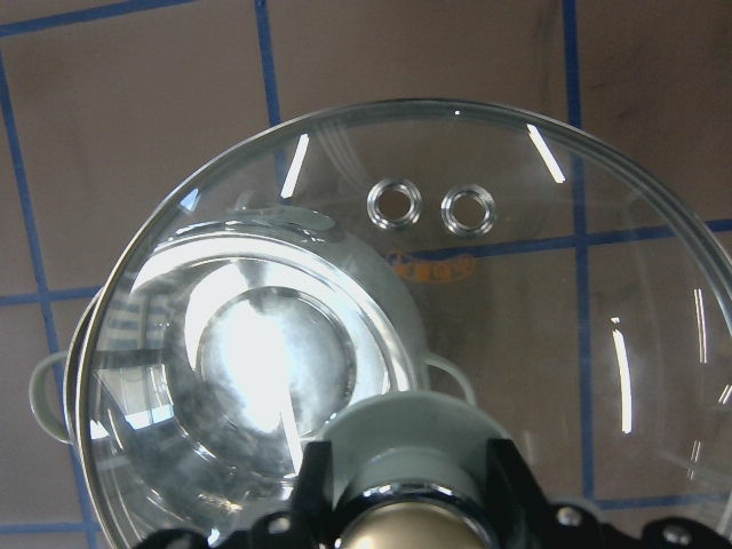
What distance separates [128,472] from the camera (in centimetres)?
21.5

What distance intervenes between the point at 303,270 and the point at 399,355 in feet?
0.204

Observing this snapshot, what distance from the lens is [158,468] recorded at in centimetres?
22.5

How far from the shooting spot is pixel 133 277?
205mm

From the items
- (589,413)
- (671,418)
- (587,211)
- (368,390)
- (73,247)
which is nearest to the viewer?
(368,390)

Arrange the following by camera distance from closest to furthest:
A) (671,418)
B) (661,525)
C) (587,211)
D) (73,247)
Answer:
(661,525) → (671,418) → (587,211) → (73,247)

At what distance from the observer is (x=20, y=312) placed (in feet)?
1.596

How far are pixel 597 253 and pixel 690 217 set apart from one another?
0.237 metres

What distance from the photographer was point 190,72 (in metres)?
0.435

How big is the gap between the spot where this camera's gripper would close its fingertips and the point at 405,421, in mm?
14

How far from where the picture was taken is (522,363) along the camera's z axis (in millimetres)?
442

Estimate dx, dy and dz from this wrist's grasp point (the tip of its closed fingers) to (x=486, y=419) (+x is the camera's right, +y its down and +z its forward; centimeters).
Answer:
(2.4, -1.5, 0.1)

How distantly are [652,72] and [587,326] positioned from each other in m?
0.201

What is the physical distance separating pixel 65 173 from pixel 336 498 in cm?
43.0

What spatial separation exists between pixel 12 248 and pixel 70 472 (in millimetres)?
220

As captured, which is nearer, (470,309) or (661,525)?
(661,525)

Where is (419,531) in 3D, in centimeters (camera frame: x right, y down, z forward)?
(1.1, 6.3, 12.8)

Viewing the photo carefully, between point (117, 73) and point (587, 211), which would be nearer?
point (587, 211)

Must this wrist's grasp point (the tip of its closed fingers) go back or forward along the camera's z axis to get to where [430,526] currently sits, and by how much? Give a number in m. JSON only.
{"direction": "back", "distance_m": 0.030}

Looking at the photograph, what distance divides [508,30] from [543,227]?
0.154 meters

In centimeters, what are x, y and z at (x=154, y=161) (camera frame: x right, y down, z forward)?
(-18.6, -9.3, 45.1)

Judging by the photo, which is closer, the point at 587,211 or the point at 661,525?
the point at 661,525

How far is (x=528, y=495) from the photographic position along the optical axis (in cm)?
12.3

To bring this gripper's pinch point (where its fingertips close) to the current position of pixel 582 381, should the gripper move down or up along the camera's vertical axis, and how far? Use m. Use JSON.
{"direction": "down", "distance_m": 0.031}

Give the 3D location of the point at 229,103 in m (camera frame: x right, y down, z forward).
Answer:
(-0.119, -0.138, 0.436)

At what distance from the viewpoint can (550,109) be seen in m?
0.412

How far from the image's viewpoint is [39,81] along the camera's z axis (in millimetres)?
449
